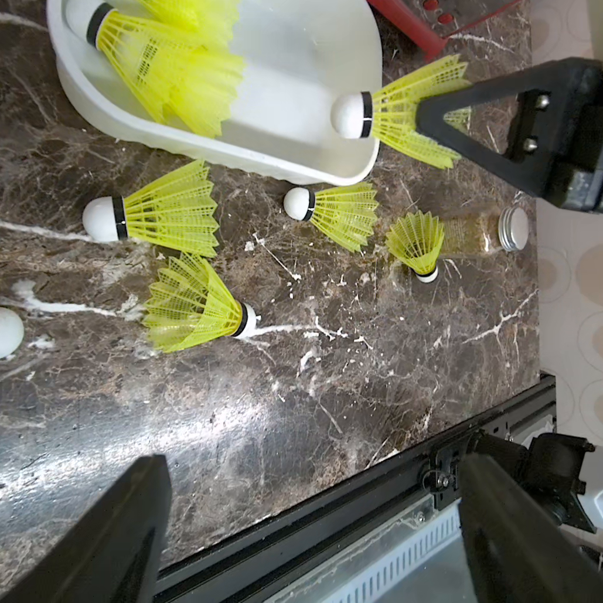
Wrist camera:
TCP correction for the shallow white plastic storage box near <307, 25>	0 cm to the left, 10 cm up
forward reach from fingertips to the neon yellow-green plastic shuttlecock near <417, 230>	34 cm
forward reach from fingertips to the shallow white plastic storage box near <307, 25>	36 cm
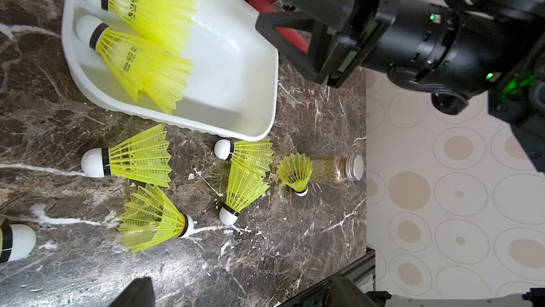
forward reach from fingertips to the neon yellow-green plastic shuttlecock near <152, 219>	15 cm
forward reach from fingertips to the shallow white plastic storage box near <226, 106>	29 cm
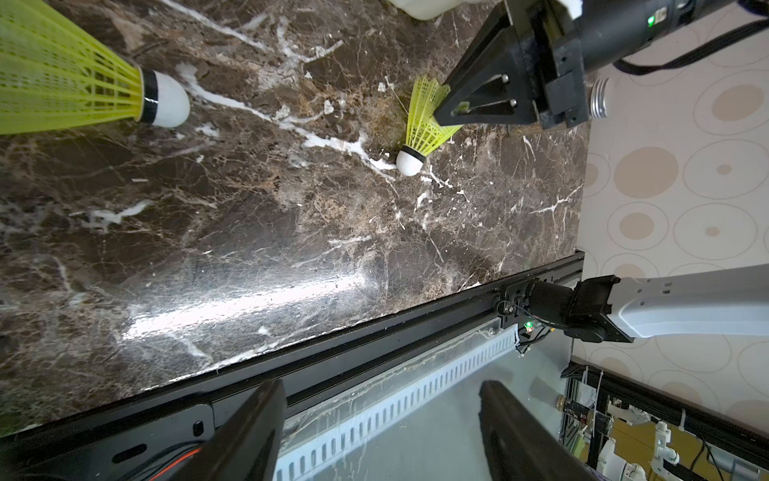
forward reach from fingertips to the shuttlecock near <428, 134>	20 cm
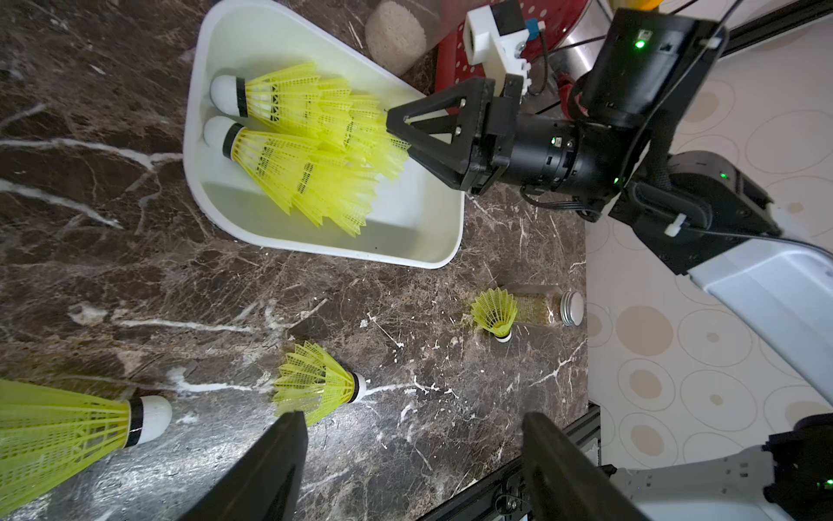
forward reach from fingertips to the shuttlecock near <73, 427>	4 cm
